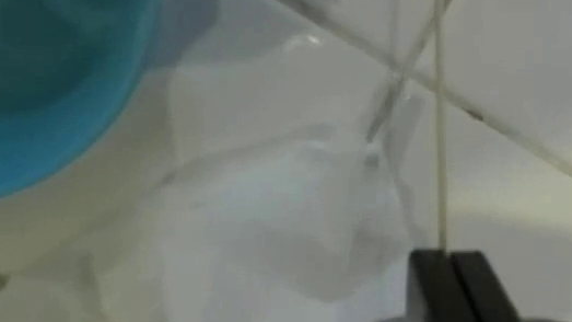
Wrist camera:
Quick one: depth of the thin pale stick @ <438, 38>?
Around 23.3 centimeters.
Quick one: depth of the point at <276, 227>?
Around 22.2 centimeters.
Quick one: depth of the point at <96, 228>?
Around 23.4 centimeters.
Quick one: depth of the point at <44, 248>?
Around 23.4 centimeters.
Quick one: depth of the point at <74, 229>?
Around 23.4 centimeters.
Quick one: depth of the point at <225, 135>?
Around 23.2 centimeters.
